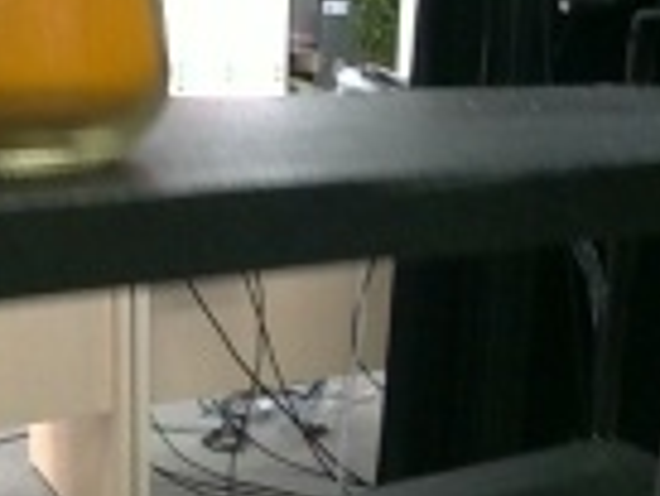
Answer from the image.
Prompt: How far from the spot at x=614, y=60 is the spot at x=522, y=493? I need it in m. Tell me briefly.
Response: About 0.96 metres apart.

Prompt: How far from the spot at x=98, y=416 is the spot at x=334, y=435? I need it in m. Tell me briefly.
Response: About 0.60 metres apart.

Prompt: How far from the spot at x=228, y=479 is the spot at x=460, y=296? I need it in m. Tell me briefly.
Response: About 0.83 metres apart.

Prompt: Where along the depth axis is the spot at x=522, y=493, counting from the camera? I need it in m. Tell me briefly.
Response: 0.41 metres, roughly.

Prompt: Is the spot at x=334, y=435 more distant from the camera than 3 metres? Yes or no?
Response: no

